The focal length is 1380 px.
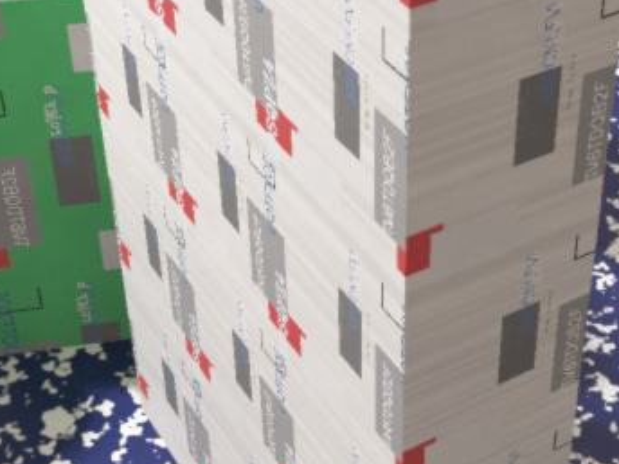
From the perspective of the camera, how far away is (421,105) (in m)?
0.257

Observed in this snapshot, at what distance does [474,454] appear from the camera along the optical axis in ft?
1.080

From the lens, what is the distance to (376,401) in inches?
12.51

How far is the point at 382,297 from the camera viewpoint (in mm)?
295

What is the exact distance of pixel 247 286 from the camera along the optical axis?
37.3cm

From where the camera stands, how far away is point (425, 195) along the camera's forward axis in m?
0.271

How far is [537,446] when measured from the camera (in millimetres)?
342

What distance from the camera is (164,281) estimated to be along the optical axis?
445mm
